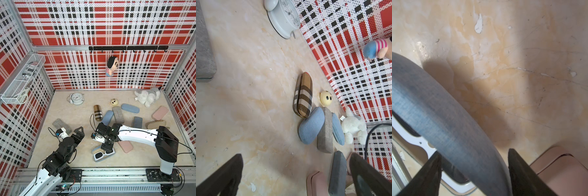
camera-to-pink case at (561, 169) distance - 14.5 cm.
the sunglasses at (419, 142) camera range - 9.5 cm.
distant one of the desk at (519, 50), the spot at (447, 174) - The desk at (519, 50).
3D distance between the pink case at (561, 169) and the sunglasses at (419, 142) - 16.2 cm.
farther target (the spot at (485, 88), the spot at (411, 152)) - The spot at (485, 88).
the desk at (519, 50) ↔ the spot at (485, 88) distance - 5.5 cm.
the spot at (566, 36) observed depth - 13.4 cm.
